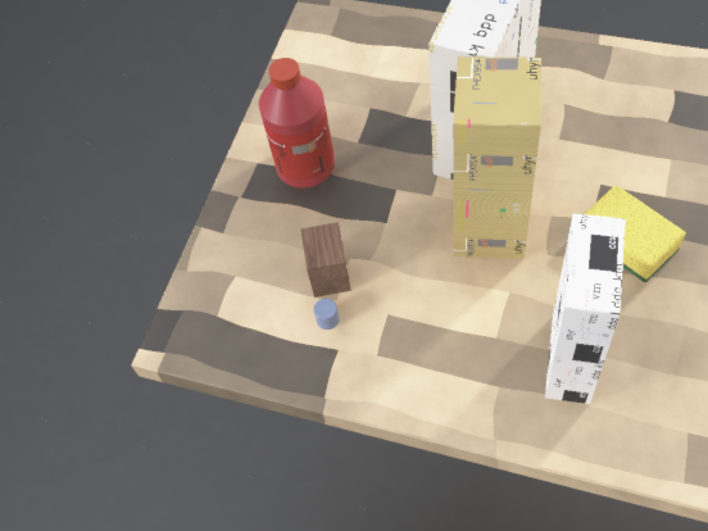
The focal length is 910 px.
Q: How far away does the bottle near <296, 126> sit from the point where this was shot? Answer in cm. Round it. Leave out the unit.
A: 90
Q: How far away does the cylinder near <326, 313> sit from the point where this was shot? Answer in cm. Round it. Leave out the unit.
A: 88
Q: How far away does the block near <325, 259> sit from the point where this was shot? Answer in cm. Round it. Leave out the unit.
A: 87
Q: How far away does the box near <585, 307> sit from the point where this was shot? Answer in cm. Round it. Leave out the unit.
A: 68
